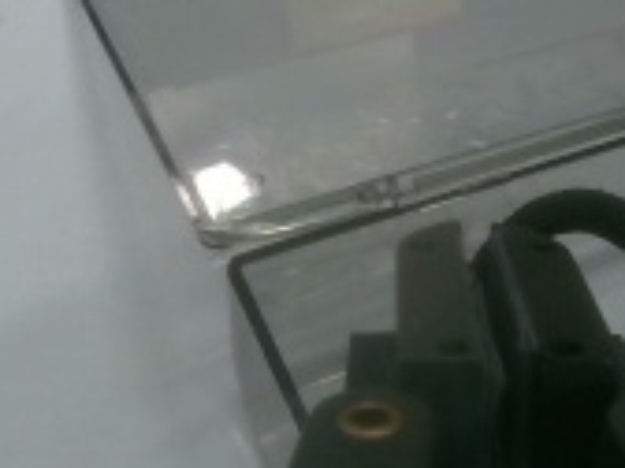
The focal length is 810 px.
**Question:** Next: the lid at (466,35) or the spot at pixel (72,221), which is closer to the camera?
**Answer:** Going with the spot at pixel (72,221).

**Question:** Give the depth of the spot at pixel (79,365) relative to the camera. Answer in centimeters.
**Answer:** Looks like 16.1 cm.

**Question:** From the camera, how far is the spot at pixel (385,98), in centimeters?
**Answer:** Depth: 20.5 cm.

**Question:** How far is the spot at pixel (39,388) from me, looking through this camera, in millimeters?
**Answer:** Estimated at 158 mm.

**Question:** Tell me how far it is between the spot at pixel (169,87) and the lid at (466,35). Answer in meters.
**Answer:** Just about 0.082 m.

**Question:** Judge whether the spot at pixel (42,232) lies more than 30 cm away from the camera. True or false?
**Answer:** false

